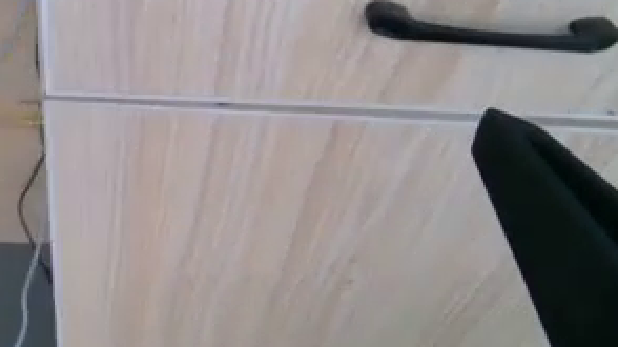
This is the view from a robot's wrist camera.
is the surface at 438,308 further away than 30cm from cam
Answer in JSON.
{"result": true}
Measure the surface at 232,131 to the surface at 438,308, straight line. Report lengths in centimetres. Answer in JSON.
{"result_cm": 25}
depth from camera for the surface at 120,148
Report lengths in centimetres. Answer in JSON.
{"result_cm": 39}
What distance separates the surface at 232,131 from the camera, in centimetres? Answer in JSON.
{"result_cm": 39}
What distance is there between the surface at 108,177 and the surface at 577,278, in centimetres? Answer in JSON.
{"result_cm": 33}
